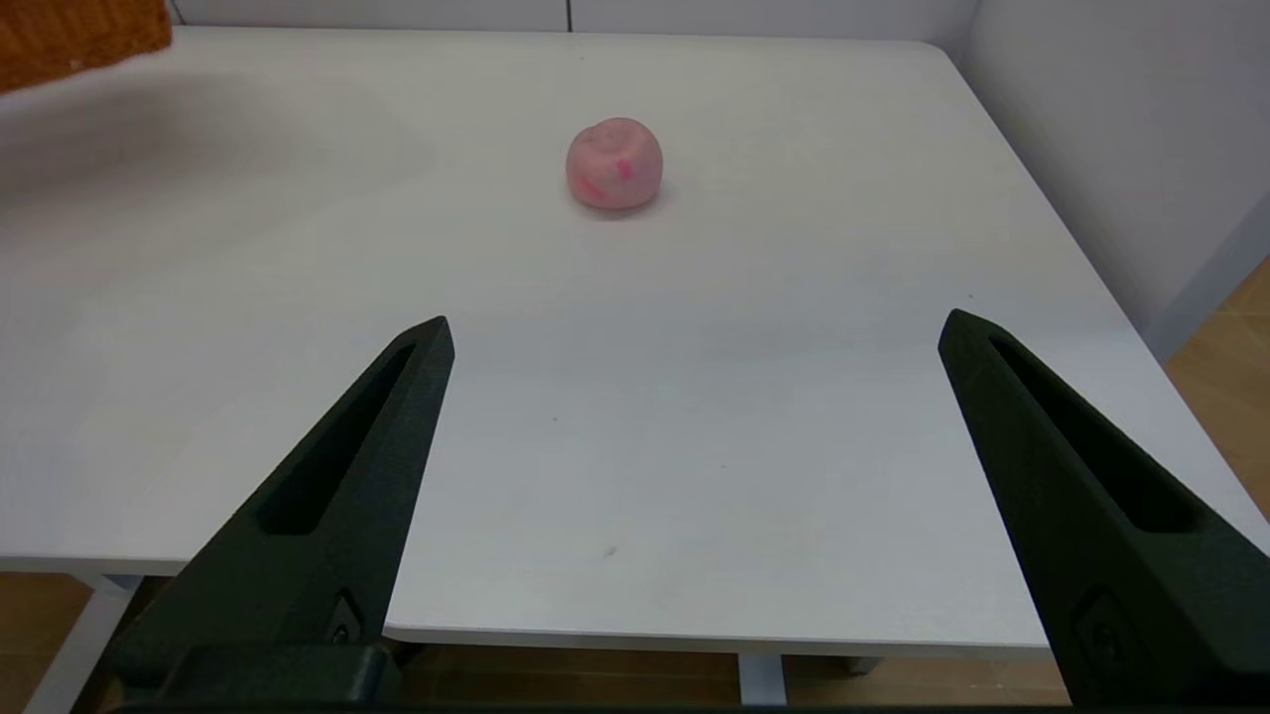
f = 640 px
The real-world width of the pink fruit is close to 5.9 cm.
